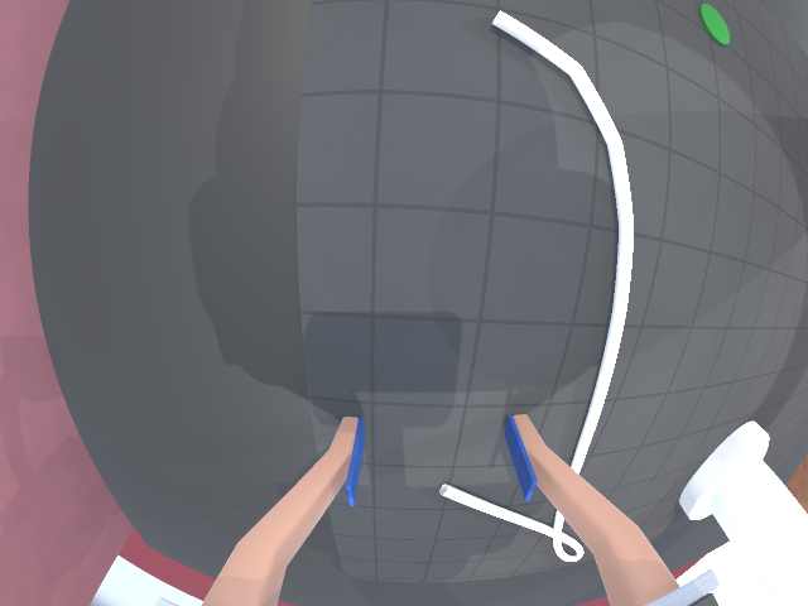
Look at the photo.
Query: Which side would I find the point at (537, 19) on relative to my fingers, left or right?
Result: Right
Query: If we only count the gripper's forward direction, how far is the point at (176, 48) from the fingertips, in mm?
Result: 6 mm
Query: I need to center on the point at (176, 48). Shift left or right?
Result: Left
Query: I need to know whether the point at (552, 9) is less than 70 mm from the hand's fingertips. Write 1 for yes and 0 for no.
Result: 0
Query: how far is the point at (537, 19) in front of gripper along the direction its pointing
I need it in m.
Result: 0.005 m
